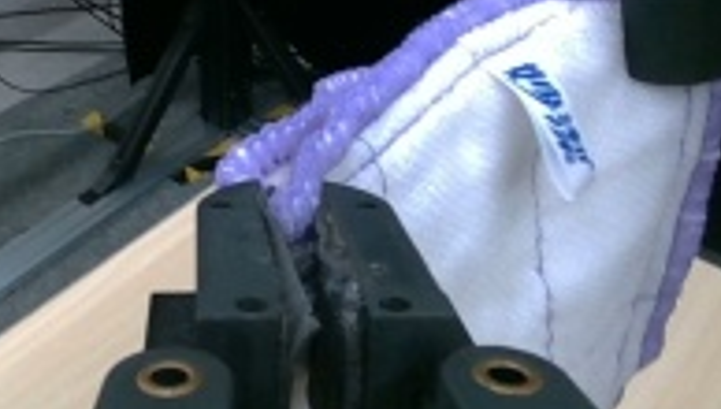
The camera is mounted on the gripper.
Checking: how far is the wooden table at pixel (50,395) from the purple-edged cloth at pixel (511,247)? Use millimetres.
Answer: Around 354 mm
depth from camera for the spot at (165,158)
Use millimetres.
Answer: Around 1548 mm
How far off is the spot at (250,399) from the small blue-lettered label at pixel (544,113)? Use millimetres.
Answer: Around 90 mm
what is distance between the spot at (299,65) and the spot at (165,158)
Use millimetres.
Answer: Around 320 mm
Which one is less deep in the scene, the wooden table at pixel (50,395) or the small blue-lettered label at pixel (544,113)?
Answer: The small blue-lettered label
